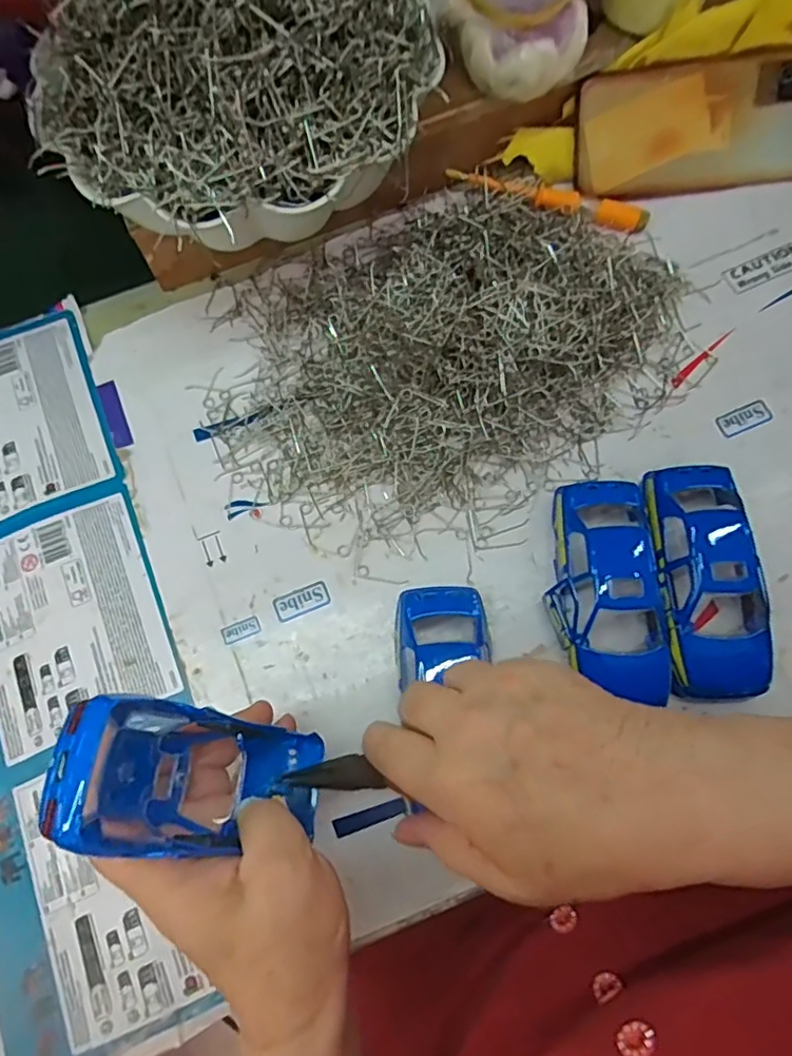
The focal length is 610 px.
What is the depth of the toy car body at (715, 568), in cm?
33.7
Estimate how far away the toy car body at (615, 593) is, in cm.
33.9
